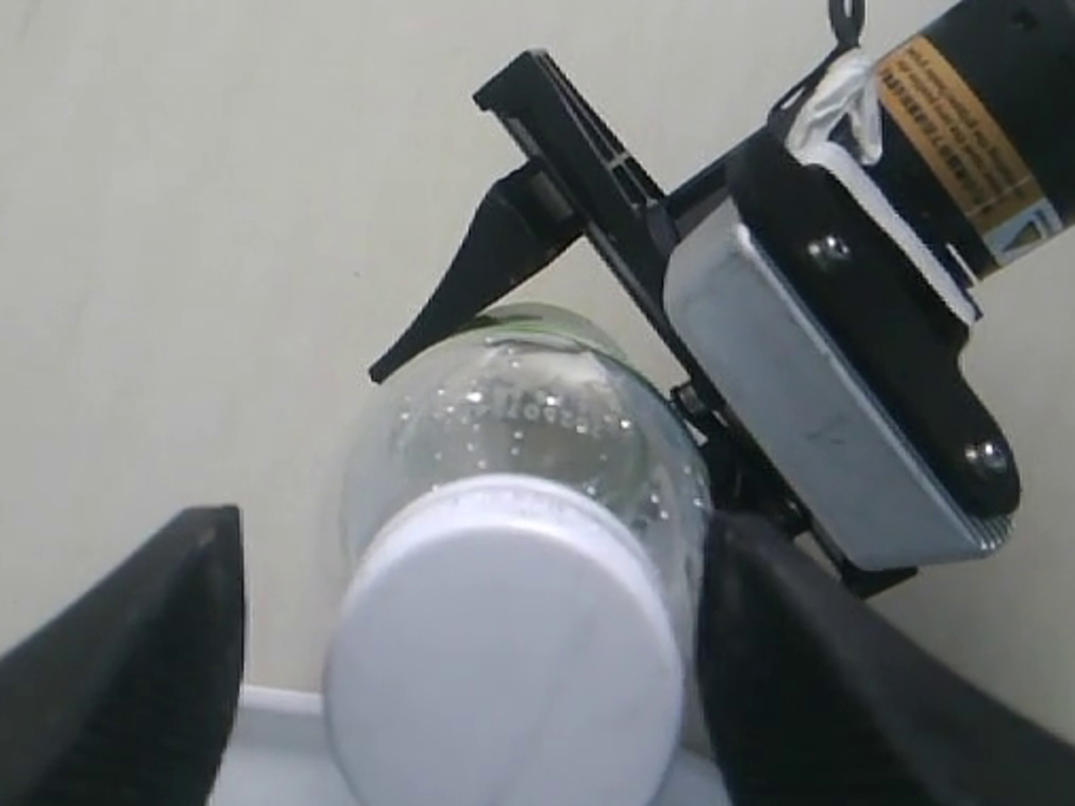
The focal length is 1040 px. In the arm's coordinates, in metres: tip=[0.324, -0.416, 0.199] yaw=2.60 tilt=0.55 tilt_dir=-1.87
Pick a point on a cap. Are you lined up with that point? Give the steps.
Cap: at (501, 677)
Going straight down, the gripper lands at: (485, 587)
Offset right in the picture: about 0.001 m
Offset up in the picture: about -0.010 m
Picture right, in the arm's axes = (cos(yaw), sin(yaw)) = (cos(2.60), sin(2.60)) = (-0.857, 0.516)
Picture up, in the arm's axes = (-sin(yaw), cos(yaw)) = (-0.516, -0.857)
Move = offset right * picture right + offset up * picture up = 0.001 * (-0.857, 0.516) + (-0.010) * (-0.516, -0.857) = (0.004, 0.009) m
Goal = tip + move = (0.324, -0.416) + (0.004, 0.009) = (0.328, -0.407) m
Length of the move = sqrt(0.004^2 + 0.009^2) = 0.010 m
Lined up (within 0.02 m)? 0.010 < 0.02, so yes
